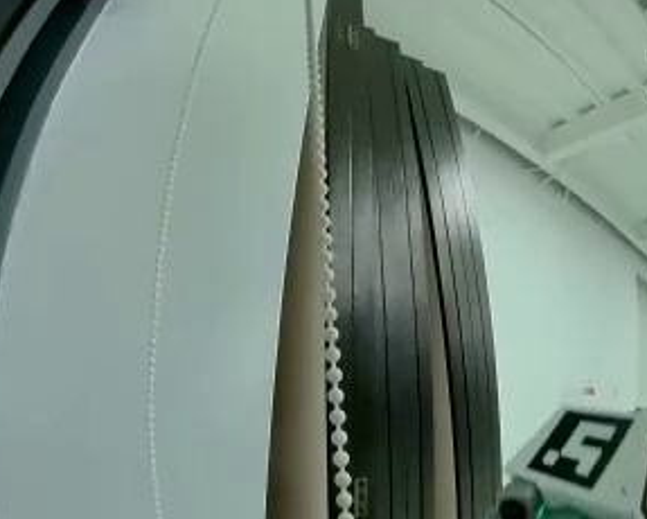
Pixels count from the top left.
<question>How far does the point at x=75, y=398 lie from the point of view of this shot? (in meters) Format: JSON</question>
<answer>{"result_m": 0.227}</answer>
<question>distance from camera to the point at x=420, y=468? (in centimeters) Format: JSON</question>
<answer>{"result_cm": 47.5}</answer>
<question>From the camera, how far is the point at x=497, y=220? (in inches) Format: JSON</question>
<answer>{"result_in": 83.7}</answer>
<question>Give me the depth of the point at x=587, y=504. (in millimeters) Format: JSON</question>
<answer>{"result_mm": 106}</answer>
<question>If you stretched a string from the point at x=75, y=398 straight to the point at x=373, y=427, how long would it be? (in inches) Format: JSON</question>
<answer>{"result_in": 15.1}</answer>
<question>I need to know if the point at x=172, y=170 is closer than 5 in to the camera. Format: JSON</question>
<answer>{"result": false}</answer>
